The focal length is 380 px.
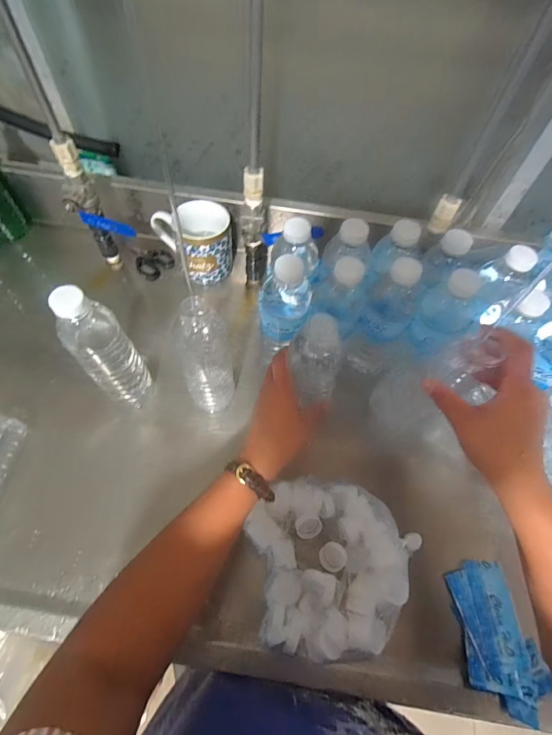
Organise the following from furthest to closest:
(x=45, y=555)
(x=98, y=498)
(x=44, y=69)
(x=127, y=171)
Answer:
(x=127, y=171) > (x=44, y=69) > (x=98, y=498) > (x=45, y=555)

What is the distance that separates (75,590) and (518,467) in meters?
0.48

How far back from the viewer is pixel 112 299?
687 millimetres

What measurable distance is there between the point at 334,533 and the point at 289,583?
0.08m

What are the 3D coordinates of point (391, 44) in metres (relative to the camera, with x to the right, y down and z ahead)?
(0.201, -0.561, 0.654)

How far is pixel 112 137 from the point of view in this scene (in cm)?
62.4

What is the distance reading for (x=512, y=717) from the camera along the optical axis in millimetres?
379

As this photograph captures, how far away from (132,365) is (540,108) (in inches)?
24.16

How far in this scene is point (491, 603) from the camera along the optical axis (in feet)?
1.42

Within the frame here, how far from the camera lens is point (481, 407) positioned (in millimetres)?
331

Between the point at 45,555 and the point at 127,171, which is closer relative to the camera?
the point at 45,555

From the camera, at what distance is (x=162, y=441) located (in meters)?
0.53

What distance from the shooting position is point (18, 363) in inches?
29.20

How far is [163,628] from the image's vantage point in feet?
1.00

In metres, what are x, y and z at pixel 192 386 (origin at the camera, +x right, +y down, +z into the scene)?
(-0.110, 0.026, 0.495)

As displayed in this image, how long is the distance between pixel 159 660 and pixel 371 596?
0.771ft

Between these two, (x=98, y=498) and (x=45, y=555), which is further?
(x=98, y=498)

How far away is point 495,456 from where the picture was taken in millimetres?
319

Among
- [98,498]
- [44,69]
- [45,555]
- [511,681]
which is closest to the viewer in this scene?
[511,681]

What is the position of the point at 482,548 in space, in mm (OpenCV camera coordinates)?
(257, 225, 469)

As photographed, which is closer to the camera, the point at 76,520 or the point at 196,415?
the point at 76,520

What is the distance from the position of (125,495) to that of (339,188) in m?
0.58

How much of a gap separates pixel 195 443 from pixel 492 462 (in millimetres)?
377
